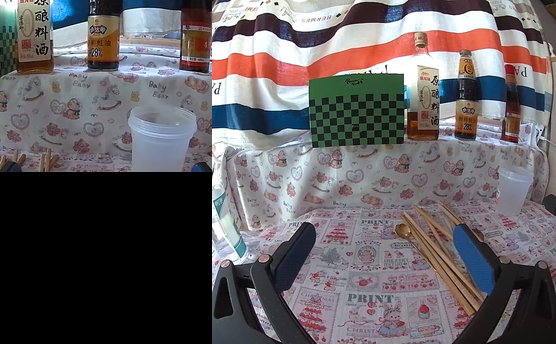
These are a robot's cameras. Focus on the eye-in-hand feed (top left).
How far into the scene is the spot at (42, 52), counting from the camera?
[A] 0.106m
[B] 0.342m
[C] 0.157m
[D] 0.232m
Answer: B
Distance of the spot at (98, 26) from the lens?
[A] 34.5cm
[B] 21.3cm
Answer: A
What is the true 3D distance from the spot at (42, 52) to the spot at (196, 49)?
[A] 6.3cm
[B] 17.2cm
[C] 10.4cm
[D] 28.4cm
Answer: D
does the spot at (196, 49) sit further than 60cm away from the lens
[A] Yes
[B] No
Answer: B
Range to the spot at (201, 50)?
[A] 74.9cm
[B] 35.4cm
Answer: B
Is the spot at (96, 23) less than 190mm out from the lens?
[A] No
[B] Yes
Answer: A
